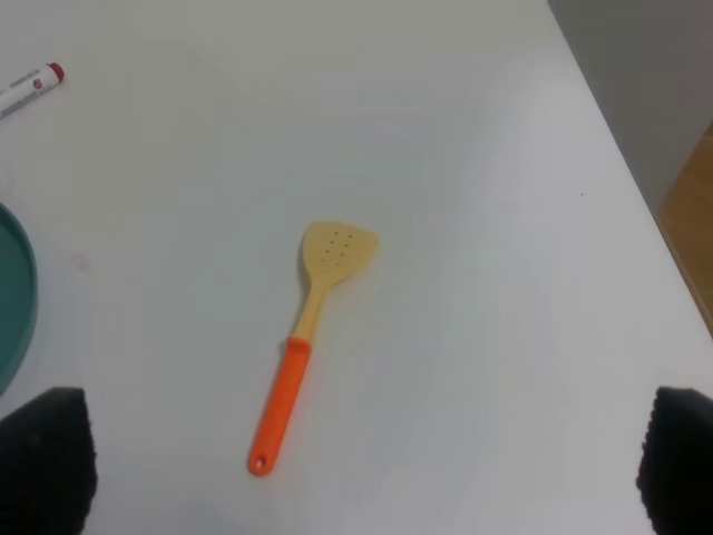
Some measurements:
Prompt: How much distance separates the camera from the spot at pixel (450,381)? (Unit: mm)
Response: 392

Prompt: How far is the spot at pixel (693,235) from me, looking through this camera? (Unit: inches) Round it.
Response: 60

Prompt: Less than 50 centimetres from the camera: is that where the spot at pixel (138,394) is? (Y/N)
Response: Y

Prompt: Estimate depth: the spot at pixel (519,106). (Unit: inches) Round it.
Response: 21

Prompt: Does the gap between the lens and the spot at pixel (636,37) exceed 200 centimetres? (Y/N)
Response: N

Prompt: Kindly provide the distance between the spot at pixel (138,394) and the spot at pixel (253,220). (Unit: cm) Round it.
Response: 14

